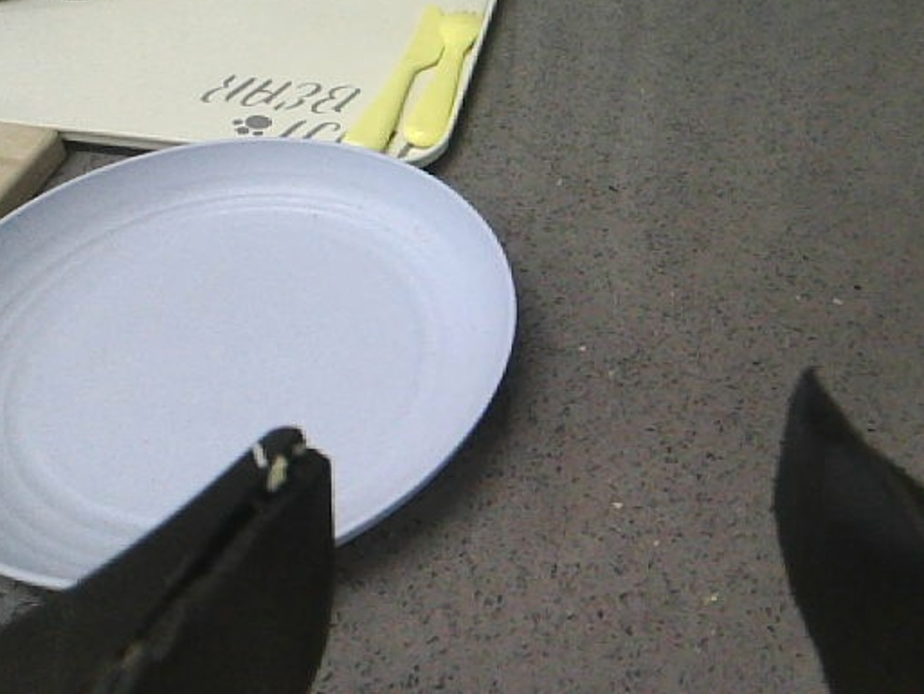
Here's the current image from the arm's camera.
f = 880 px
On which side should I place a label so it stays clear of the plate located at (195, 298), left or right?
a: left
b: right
b: right
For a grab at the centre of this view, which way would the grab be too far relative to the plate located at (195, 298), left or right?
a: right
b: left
a: right
